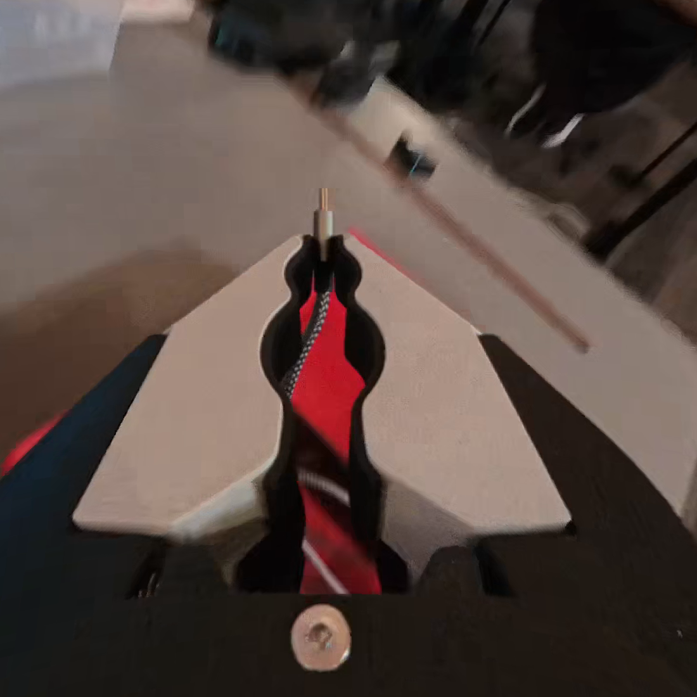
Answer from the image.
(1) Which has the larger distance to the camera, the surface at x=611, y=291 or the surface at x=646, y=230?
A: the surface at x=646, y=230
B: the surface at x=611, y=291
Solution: A: the surface at x=646, y=230
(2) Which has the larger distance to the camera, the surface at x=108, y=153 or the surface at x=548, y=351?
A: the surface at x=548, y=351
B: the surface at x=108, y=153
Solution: A: the surface at x=548, y=351
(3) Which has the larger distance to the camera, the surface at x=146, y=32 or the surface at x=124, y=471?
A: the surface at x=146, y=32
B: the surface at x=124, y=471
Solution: A: the surface at x=146, y=32
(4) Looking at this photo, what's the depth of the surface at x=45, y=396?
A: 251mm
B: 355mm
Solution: B: 355mm
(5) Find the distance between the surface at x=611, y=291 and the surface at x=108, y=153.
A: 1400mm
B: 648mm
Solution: B: 648mm
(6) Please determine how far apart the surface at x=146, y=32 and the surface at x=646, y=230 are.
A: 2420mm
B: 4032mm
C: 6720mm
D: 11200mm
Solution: A: 2420mm
